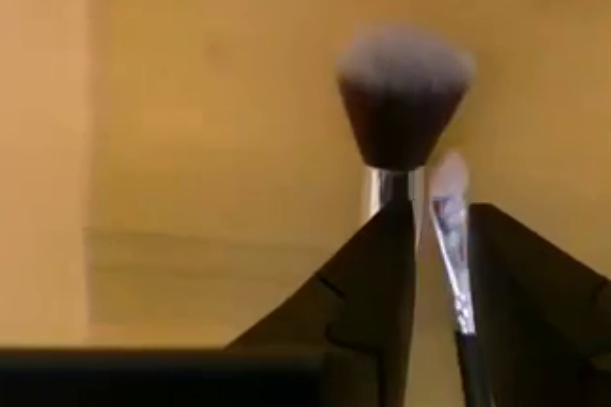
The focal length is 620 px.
> Aligning with the round-headed brush located at 400,101. Lateral correction? Vertical correction? A rough figure will do.
1 centimetre left / 2 centimetres up
> Does the ray from the fingers go within 2.4 centimetres of the thin brush located at 453,231?
yes
> Determine if the end effector, advanced 4 centimetres along its pointing direction, would still be short of the round-headed brush located at 400,101.
no
